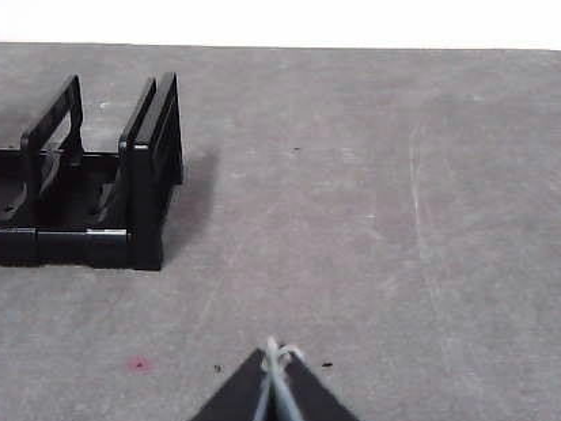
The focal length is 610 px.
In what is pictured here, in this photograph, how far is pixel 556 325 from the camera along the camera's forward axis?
1.051 feet

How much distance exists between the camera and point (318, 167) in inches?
18.64

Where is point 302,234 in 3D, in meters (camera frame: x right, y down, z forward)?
(0.014, 0.015, 0.392)

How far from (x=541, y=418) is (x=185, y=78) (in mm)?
485

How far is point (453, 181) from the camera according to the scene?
0.459m

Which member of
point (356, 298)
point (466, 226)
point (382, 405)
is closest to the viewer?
point (382, 405)

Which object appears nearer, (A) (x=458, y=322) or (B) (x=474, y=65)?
(A) (x=458, y=322)

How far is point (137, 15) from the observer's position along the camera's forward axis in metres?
0.724

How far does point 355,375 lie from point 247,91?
1.267 ft

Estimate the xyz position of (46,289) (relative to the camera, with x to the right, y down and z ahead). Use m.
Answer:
(-0.128, 0.044, 0.334)

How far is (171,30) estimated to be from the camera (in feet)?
2.407

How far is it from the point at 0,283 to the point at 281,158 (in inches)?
9.05

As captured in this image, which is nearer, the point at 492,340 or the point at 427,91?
the point at 492,340

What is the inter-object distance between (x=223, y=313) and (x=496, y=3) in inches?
22.49

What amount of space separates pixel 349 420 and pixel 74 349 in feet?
0.760

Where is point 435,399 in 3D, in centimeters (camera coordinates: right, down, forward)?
(7.0, 8.6, 27.4)

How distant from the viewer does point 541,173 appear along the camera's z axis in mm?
474

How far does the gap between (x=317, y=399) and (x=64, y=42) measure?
0.714 m

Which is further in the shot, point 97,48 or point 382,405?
point 97,48

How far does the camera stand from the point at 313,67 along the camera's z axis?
26.83 inches

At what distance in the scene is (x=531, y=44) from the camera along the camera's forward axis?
2.459 feet

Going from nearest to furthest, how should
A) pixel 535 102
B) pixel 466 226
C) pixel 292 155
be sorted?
1. pixel 466 226
2. pixel 292 155
3. pixel 535 102

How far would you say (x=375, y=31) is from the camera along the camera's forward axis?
741mm
